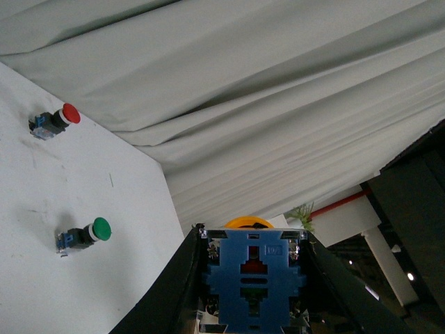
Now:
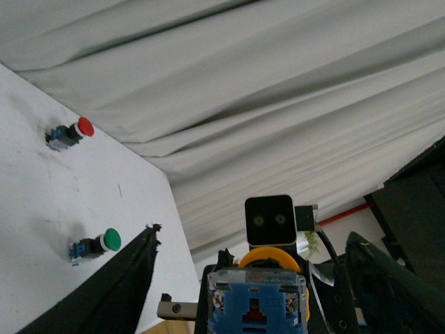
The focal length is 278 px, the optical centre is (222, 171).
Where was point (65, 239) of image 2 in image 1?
[53, 229]
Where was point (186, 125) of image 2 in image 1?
[178, 112]
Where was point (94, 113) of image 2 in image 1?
[81, 100]
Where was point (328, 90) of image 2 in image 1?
[323, 74]
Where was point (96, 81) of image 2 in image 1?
[82, 66]
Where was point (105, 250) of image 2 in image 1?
[94, 239]
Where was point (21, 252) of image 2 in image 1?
[4, 243]
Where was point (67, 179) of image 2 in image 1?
[54, 168]
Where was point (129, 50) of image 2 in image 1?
[114, 31]
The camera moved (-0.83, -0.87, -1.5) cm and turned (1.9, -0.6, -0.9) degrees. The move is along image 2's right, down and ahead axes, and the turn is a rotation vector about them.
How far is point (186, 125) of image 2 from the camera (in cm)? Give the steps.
Same point in image 1: (178, 112)
Lens distortion: small
Corrected for the turn = (178, 112) rotated by (-1.9, 0.6, 0.9) degrees = (182, 121)
Shift in x = 182 - 186 = -4 px, too small to triangulate
Depth by eye: about 78.2 cm
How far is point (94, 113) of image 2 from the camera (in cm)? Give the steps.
Same point in image 1: (81, 100)
Lens distortion: small
Corrected for the turn = (81, 100) rotated by (-1.9, 0.6, 0.9) degrees = (87, 108)
Shift in x = 87 - 94 = -7 px, too small to triangulate
Depth by eye: about 63.6 cm
